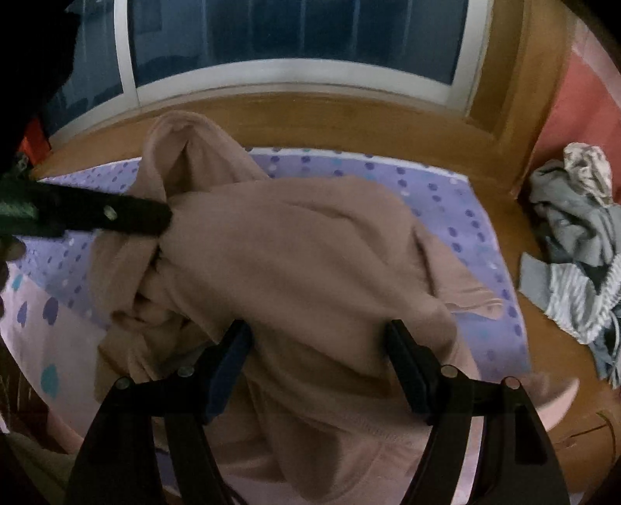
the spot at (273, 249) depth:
0.113 metres
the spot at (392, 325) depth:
0.101 metres
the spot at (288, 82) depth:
0.319 metres
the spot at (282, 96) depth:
0.263 metres
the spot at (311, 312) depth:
0.105 metres
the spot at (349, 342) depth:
0.103 metres
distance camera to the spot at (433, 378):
0.066 metres
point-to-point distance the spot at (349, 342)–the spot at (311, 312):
0.022 metres
